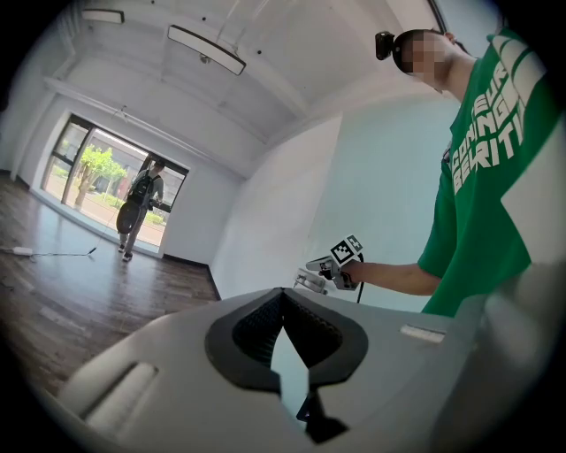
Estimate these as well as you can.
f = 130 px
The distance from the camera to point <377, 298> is forty-nine centimetres.
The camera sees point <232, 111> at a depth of two hundred thirteen centimetres.
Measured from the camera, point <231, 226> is two hundred seventeen centimetres away.
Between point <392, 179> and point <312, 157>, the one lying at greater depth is point <312, 157>.
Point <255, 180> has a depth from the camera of two hundred seventeen centimetres.
